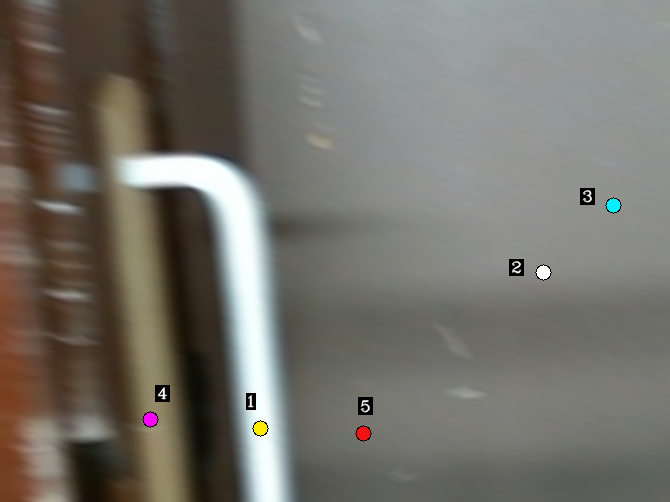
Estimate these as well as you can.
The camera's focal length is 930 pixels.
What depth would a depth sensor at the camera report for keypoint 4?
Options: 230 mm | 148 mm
230 mm
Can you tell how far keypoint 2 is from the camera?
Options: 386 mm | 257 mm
386 mm
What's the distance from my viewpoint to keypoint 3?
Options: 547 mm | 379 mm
379 mm
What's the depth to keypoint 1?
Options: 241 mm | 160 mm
241 mm
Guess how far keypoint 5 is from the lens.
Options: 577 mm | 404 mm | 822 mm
404 mm
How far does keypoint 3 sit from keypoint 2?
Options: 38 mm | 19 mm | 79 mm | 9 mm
38 mm
